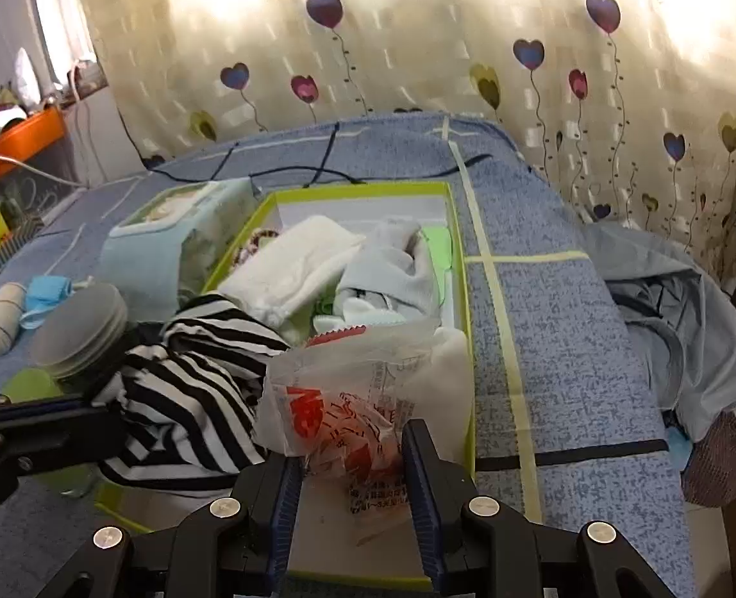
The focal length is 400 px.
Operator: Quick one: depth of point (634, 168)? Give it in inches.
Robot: ~21.7 in
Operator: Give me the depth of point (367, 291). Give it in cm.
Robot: ~19.0 cm
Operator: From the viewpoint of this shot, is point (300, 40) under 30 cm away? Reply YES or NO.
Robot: NO
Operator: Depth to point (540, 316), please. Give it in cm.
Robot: ~22.4 cm
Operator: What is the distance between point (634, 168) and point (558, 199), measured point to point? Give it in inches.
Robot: ~15.4 in
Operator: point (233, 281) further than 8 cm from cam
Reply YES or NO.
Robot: YES
